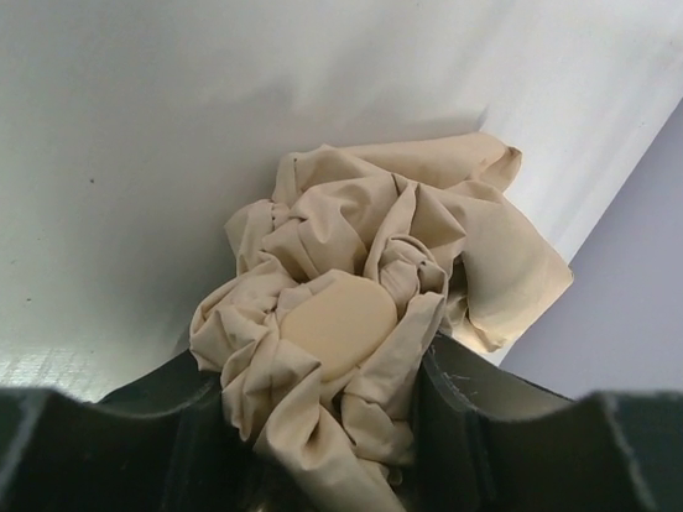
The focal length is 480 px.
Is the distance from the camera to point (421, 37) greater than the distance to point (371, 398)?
yes
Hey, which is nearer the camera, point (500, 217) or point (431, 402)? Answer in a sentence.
Pretty sure it's point (431, 402).
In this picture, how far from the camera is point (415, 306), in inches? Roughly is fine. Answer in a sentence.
That's 4in.
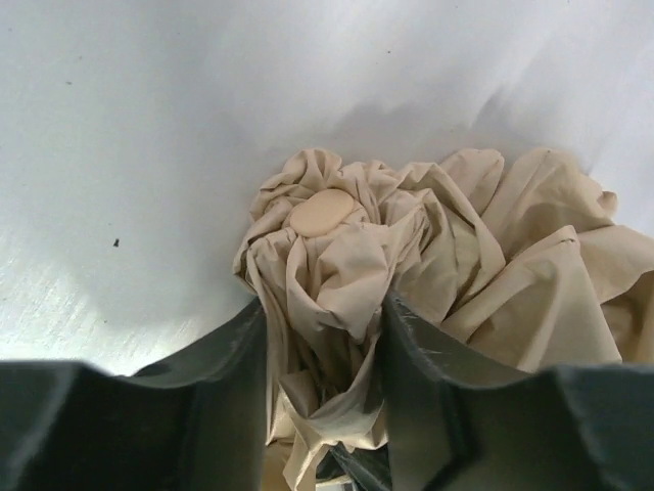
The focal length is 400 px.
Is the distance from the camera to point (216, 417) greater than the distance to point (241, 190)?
no
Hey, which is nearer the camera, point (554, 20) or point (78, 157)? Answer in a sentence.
Pretty sure it's point (78, 157).
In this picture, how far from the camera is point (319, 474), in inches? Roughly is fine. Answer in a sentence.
That's 7in.
